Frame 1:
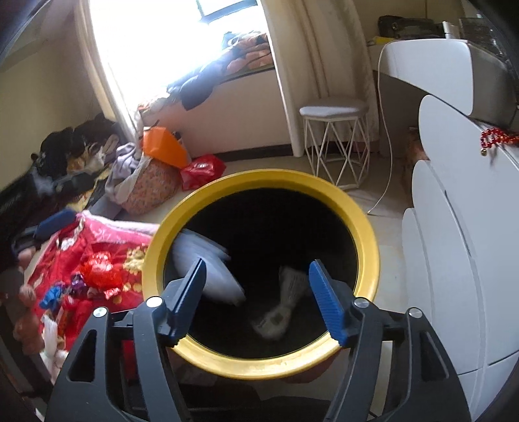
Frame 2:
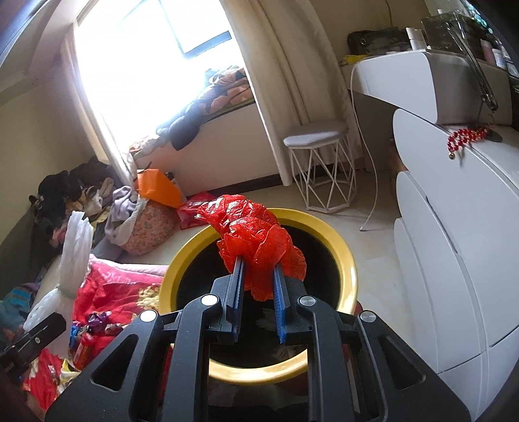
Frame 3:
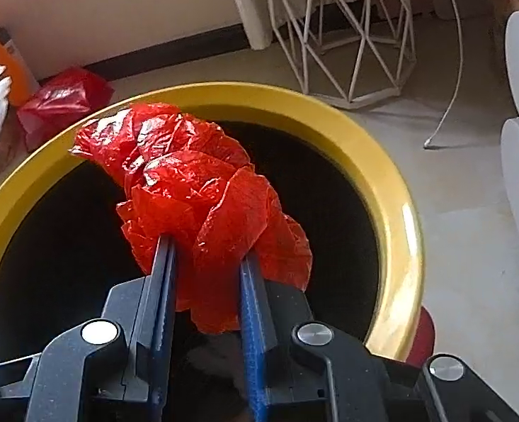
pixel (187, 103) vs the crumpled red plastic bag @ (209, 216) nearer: The crumpled red plastic bag @ (209, 216).
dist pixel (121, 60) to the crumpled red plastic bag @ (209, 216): 1562 mm.
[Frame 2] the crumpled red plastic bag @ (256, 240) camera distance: 119 mm.
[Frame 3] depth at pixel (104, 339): 77 mm.
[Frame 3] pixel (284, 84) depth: 1210 mm.
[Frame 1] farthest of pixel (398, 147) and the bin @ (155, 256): Pixel (398, 147).
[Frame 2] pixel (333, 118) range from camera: 1028 mm.
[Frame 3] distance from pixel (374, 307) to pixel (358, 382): 139 mm.
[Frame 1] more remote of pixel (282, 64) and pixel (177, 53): Pixel (177, 53).
